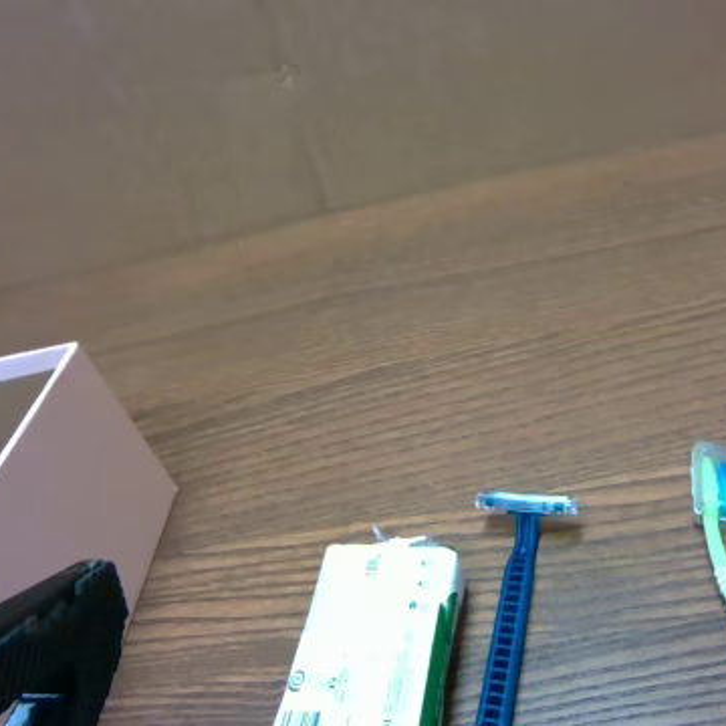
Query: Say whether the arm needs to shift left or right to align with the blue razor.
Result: Right.
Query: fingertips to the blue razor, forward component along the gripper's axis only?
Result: 16.1 centimetres.
